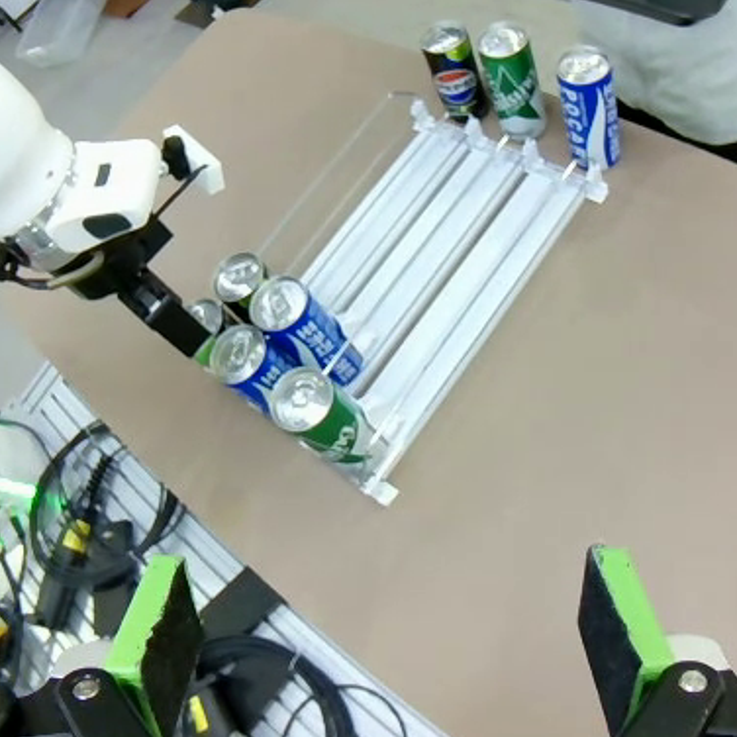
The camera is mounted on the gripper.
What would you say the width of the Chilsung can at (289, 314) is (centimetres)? 4.7
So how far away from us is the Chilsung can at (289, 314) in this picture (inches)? 22.5
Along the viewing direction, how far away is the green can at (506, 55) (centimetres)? 64.1
